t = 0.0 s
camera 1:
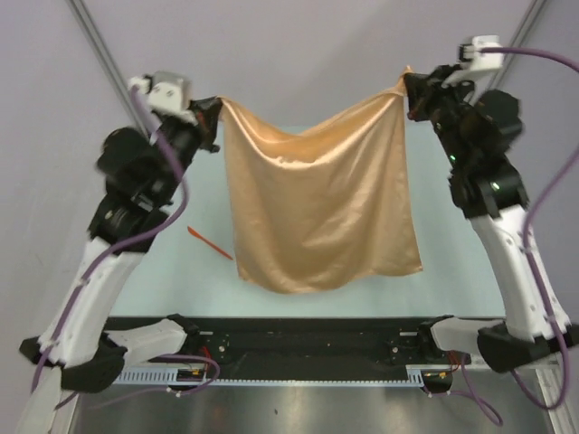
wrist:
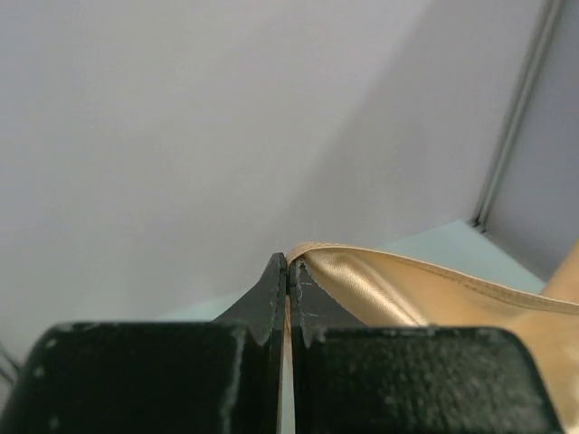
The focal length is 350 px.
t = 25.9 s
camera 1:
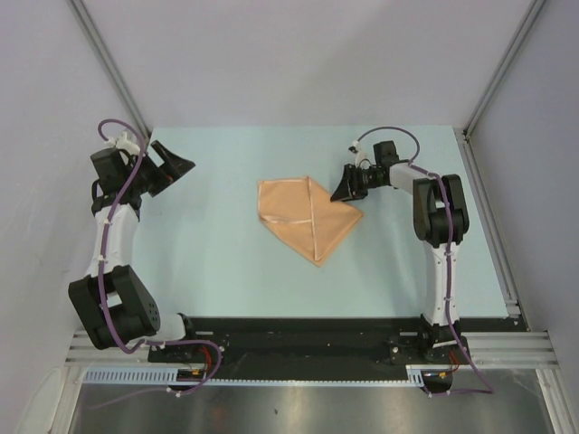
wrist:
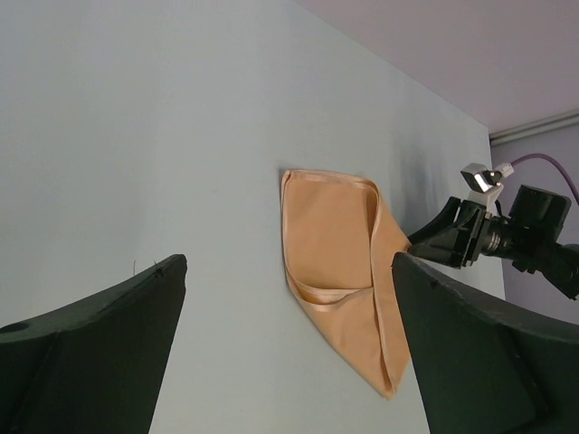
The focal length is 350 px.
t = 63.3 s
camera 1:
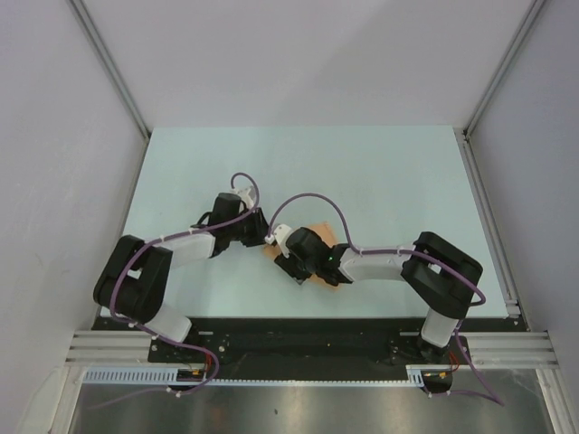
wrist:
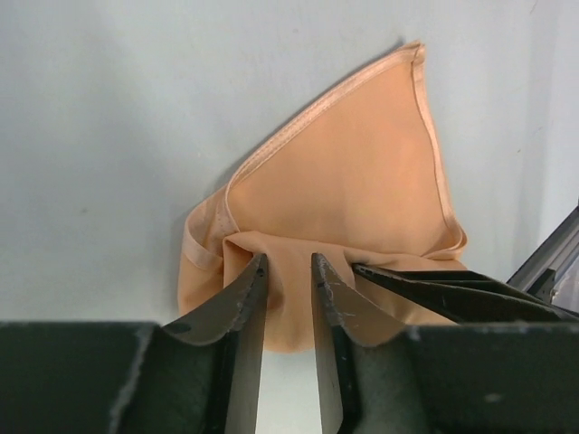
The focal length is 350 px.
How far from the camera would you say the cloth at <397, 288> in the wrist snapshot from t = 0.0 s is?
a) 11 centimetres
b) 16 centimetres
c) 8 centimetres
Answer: b
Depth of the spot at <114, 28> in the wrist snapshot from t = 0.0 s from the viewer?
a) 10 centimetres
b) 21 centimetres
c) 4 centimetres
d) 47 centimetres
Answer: d
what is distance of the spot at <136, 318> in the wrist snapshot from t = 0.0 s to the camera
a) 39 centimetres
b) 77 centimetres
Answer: b
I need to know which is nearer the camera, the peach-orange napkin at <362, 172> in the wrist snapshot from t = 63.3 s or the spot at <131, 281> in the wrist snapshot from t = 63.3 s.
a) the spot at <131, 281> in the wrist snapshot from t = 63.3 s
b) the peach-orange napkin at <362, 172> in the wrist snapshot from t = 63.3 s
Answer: a
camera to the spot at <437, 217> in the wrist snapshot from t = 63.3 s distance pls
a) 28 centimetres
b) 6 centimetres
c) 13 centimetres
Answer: a
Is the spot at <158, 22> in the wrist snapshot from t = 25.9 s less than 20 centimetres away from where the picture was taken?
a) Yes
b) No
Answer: b
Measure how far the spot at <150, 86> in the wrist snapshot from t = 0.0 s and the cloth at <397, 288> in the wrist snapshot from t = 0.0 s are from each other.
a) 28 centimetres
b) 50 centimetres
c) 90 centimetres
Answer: b
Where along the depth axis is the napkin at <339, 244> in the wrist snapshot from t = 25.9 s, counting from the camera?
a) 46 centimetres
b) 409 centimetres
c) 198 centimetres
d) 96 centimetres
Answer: a
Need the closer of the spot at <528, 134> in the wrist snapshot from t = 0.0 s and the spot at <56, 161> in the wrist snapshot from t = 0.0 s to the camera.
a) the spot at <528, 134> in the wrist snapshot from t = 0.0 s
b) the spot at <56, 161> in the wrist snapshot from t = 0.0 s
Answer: b
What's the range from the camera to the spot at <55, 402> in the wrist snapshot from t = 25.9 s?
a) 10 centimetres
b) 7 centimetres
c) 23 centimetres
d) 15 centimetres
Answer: b
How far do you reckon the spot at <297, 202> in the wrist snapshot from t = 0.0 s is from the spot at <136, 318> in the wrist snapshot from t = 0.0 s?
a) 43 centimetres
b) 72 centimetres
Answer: a
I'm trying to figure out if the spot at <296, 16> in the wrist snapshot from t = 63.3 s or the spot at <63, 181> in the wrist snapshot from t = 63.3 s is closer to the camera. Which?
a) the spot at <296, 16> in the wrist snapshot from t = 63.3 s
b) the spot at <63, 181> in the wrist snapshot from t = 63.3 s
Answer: b
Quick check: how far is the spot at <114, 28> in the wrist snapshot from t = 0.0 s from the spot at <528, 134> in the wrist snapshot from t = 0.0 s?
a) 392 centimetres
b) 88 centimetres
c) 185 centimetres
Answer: b
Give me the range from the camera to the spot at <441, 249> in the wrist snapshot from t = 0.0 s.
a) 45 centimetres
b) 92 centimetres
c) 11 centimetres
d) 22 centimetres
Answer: b
